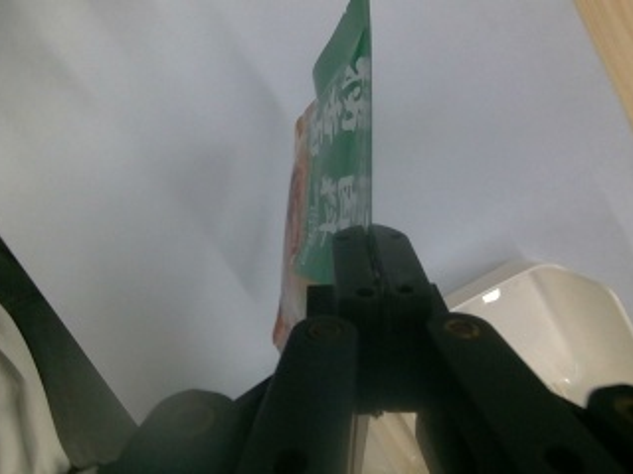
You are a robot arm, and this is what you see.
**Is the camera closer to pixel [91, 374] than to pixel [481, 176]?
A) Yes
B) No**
B)

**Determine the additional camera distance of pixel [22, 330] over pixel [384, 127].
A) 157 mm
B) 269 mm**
A)

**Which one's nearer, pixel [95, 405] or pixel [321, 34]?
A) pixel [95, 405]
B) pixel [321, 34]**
B)

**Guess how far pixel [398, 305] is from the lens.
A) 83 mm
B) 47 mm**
A)

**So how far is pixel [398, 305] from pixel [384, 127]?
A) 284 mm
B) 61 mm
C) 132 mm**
A)

